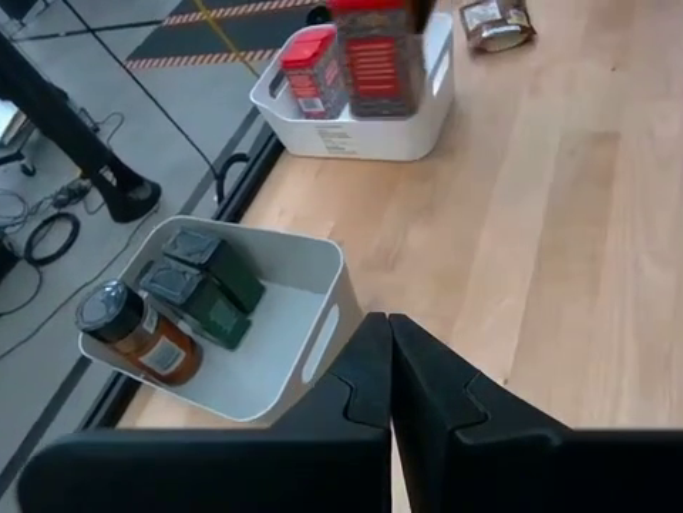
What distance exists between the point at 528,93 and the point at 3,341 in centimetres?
209.8

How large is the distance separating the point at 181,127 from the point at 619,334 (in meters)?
2.35

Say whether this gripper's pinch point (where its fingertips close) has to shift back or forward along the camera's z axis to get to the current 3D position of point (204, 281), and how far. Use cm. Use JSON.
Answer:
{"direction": "forward", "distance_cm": 24.4}

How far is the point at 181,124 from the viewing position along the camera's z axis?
234.4cm

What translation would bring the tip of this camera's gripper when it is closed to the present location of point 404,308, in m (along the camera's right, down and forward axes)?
(0.042, 0.022, 0.267)

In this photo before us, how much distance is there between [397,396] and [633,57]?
1.723 feet

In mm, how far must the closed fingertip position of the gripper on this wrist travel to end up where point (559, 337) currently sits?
261

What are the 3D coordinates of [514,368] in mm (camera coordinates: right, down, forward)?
(121, 78, 321)

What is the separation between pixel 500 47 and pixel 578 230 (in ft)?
0.91

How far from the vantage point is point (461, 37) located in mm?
575

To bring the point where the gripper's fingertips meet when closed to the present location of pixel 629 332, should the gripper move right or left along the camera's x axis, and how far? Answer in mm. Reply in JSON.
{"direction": "right", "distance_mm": 186}

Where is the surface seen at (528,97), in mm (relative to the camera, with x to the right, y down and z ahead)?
(194, -164, 477)

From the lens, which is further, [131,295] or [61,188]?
[61,188]

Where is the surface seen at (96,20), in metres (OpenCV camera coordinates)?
(-2.000, -1.918, 3.733)

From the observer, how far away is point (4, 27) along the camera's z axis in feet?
11.84

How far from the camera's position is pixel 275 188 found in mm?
514

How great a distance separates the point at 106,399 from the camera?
394mm

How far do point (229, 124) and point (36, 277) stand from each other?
109.2cm

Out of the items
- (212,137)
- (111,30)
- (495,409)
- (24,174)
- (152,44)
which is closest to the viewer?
(495,409)

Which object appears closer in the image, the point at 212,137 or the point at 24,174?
the point at 212,137

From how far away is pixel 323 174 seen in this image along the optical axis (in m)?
0.50

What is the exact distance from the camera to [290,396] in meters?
0.29

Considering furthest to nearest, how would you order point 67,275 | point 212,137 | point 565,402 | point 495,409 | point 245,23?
point 245,23
point 212,137
point 67,275
point 565,402
point 495,409

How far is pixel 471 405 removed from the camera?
0.208 feet

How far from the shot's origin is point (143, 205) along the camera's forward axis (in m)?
1.99

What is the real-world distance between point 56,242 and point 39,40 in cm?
277.7
